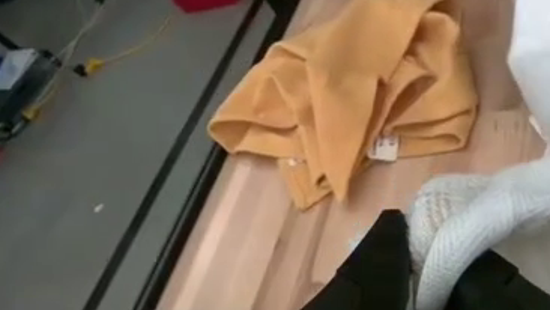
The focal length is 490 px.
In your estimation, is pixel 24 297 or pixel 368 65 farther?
pixel 24 297

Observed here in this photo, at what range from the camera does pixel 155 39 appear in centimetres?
297.1

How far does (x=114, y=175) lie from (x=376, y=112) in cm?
193.3

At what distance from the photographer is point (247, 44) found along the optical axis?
241.8cm

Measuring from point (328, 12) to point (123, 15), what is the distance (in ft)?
9.60

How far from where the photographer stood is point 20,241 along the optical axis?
2371 mm

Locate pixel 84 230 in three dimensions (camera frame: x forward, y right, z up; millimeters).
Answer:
(2167, -775, -316)

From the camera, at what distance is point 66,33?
364.0cm

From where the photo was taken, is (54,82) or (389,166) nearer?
(389,166)

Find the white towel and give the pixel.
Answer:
(447, 221)

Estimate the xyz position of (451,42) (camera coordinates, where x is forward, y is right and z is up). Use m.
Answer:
(0.556, 0.212, 0.134)

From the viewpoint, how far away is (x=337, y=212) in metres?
0.56

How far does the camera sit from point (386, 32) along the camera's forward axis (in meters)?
0.63

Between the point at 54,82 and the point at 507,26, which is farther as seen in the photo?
the point at 54,82

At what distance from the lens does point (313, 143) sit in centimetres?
59.4

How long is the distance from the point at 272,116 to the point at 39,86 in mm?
3103

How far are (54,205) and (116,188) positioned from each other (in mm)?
379

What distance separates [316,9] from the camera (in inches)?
32.38
